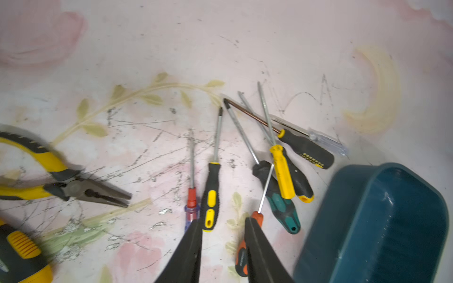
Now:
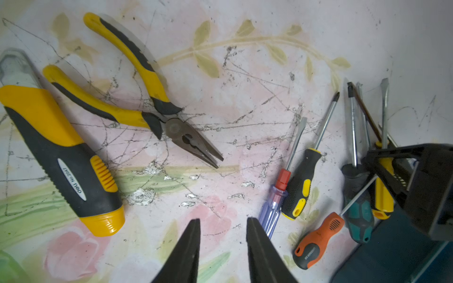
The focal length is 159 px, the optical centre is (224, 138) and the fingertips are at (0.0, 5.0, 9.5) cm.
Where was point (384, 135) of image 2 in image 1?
[270, 129]
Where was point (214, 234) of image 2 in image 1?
[148, 266]
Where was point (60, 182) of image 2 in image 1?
out of view
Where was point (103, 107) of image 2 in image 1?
[10, 193]
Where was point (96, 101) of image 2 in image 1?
[4, 190]
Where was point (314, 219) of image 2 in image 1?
[245, 222]
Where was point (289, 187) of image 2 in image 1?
[201, 202]
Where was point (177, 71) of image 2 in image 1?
[70, 143]
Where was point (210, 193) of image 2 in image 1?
[131, 230]
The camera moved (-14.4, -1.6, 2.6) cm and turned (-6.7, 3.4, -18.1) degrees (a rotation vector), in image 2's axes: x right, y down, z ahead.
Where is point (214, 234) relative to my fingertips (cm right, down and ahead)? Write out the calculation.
Match in image 1: (148, 266)
Lens distortion: small
With the camera's turn undone = (148, 266) rotated by (6.7, -3.4, 18.1) degrees = (110, 213)
Disparity in x = 110 − 214 = -104 px
Pixels from centre = 110 − 224 = -114 px
Depth = (focal length × move right − pixels from centre × move ahead) ÷ disparity = (159 × (-14.4) − (-114) × 2.6) ÷ (-104) = (-2289.6 − (-296.4)) ÷ (-104) = -1993.2 ÷ (-104) = 19.2 cm
Right of the camera ≈ -1.1 cm
Down from the camera ≈ 10.9 cm
From the fingertips = (right, down, depth) − fingertips = (-1.1, 10.9, 19.2) − (0.0, 5.0, 9.5) = (-1.1, 5.9, 9.7) cm
Between the fingers? no
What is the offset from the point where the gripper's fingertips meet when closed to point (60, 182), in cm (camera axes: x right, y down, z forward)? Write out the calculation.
Match in image 1: out of view, so can't triangulate
Estimated depth ≈ 12.9 cm
Right of the camera ≈ -13.4 cm
Down from the camera ≈ 3.4 cm
From the fingertips = (right, down, depth) − fingertips = (-13.4, 3.4, 12.9) − (0.0, 5.0, 9.5) = (-13.4, -1.6, 3.4) cm
Between the fingers? no
